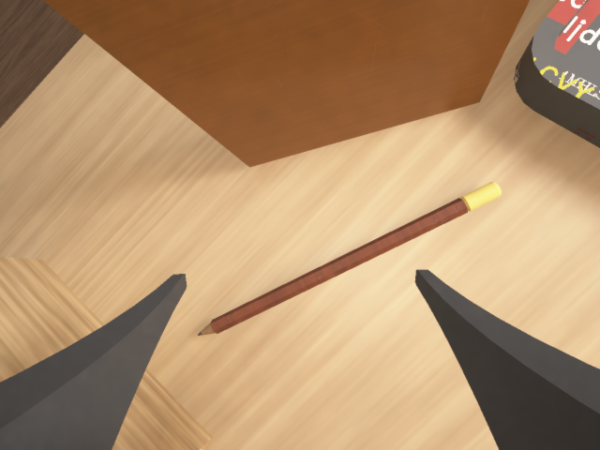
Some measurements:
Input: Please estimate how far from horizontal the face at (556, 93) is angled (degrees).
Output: 90 deg.
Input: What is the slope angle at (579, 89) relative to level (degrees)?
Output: 0 deg.
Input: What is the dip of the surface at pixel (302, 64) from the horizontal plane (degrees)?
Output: 90 deg.
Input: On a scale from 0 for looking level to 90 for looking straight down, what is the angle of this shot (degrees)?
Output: 73 deg.
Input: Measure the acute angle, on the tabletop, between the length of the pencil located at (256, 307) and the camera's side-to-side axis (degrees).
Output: 25 deg.
